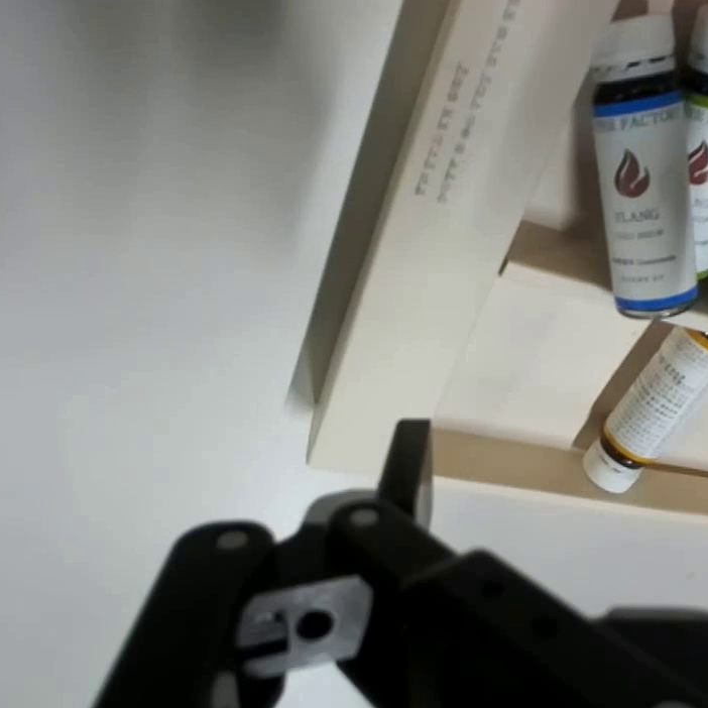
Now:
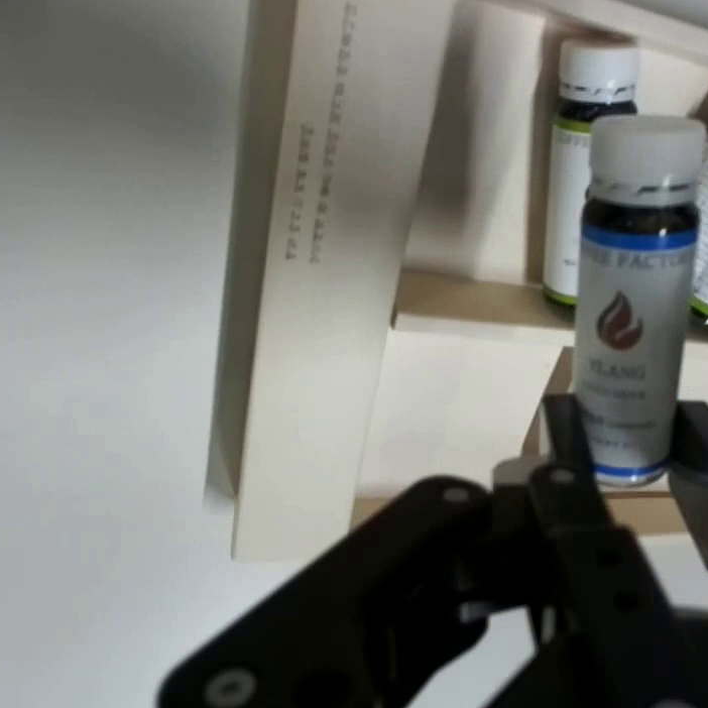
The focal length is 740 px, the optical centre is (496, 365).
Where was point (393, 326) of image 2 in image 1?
[501, 273]
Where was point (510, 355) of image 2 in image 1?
[596, 318]
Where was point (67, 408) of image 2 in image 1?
[180, 296]
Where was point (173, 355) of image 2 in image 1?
[286, 263]
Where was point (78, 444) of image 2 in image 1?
[184, 330]
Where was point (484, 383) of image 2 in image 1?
[570, 340]
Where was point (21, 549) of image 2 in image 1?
[117, 416]
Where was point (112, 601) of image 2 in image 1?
[188, 478]
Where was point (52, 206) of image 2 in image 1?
[202, 102]
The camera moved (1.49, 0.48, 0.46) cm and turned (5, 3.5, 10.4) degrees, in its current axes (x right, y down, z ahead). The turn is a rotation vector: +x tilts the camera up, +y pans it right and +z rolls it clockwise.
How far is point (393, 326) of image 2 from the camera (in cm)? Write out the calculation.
Match in image 1: (501, 273)
Lens distortion: small
Corrected for the turn = (501, 273) rotated by (-5, -3.5, -10.4) degrees = (445, 342)
Disparity in x = 445 - 393 = 52 px
Pixels from centre = 445 - 496 = -51 px
Depth = (focal length * move right - pixels from centre * move ahead) / disparity = (740 * 1.49 - (-51) * 0.46) / 52 = (1102.6 - (-23.46)) / 52 = 1126.06 / 52 = 21.7 cm
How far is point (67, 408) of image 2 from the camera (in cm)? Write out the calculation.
Match in image 1: (180, 296)
Lens distortion: small
Corrected for the turn = (180, 296) rotated by (-5, -3.5, -10.4) degrees = (124, 423)
Disparity in x = 124 - 67 = 57 px
Pixels from centre = 124 - 496 = -372 px
Depth = (focal length * move right - pixels from centre * move ahead) / disparity = (740 * 1.49 - (-372) * 0.46) / 57 = (1102.6 - (-171.12)) / 57 = 1273.72 / 57 = 22.3 cm
